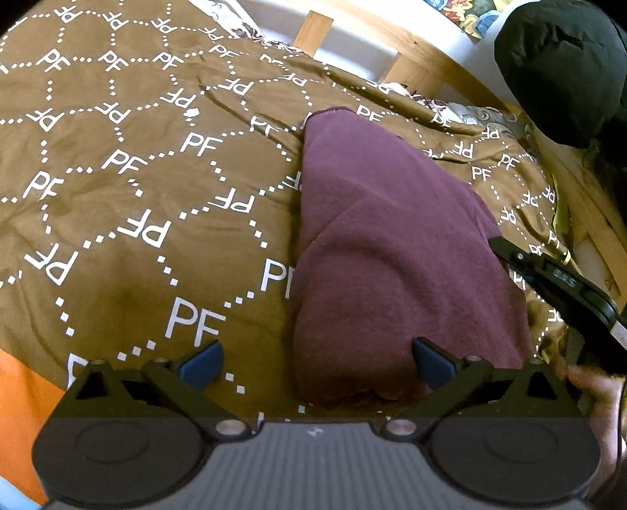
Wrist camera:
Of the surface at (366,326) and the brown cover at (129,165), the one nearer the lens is the surface at (366,326).
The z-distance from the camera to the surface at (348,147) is two hundred twenty-nine millimetres.
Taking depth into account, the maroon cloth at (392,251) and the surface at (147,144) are two hundred fourteen millimetres apart.
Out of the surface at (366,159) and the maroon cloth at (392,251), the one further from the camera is the surface at (366,159).
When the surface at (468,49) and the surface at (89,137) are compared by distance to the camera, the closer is the surface at (89,137).
